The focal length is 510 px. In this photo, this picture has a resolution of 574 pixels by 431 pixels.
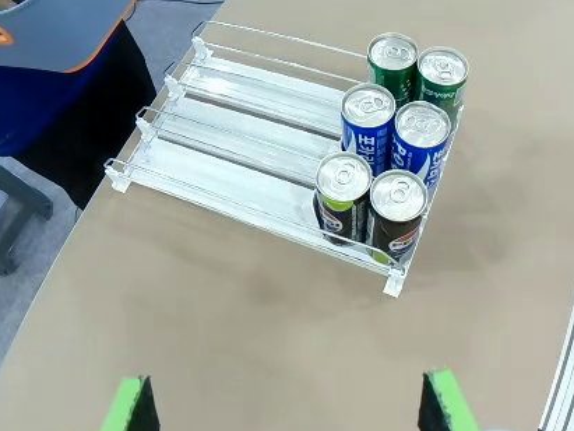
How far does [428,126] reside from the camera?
17.44 inches

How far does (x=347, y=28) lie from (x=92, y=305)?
0.51 meters

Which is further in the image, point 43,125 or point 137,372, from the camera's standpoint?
point 43,125

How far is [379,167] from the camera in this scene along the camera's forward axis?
1.692ft

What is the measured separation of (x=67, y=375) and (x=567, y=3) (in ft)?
2.94

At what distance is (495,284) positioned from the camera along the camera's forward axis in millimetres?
513

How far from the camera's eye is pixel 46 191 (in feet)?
5.60

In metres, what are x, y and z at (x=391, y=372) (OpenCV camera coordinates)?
(0.107, 0.161, 0.490)

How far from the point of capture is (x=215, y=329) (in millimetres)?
531

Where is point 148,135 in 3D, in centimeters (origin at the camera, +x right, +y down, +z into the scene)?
(-18.1, -10.6, 63.6)

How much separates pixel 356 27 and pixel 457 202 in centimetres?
30.2

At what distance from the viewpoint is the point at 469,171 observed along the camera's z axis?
1.880 feet

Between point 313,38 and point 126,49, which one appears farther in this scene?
point 126,49

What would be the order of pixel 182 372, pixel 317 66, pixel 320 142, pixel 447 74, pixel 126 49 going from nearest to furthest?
pixel 447 74 < pixel 182 372 < pixel 320 142 < pixel 317 66 < pixel 126 49

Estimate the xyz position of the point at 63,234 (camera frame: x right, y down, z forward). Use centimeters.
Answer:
(-77.6, 6.3, 162.5)

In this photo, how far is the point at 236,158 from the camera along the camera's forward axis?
24.10 inches

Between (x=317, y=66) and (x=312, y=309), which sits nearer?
(x=312, y=309)

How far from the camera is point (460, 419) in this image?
109 mm

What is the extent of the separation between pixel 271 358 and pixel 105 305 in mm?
207

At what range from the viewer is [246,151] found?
0.61 metres

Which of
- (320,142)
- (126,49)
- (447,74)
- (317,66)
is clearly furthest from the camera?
(126,49)

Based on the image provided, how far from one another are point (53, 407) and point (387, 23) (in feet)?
2.22

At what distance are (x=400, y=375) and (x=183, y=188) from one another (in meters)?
0.33
